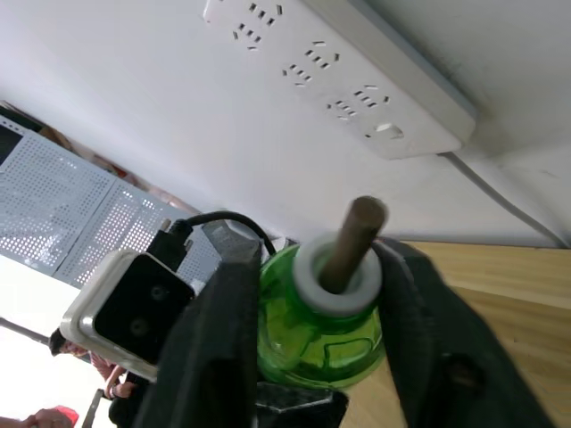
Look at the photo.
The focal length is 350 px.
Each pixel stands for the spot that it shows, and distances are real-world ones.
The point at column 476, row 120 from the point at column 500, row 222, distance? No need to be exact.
0.17 meters.

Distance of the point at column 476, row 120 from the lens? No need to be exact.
0.22 meters.

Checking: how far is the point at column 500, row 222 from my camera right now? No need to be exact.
0.35 meters.

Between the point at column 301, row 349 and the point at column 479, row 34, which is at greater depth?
The point at column 479, row 34.

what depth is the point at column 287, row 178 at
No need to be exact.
0.57 meters.

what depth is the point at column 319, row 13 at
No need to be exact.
0.19 meters.

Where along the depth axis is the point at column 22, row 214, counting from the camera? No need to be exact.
1.14 meters.

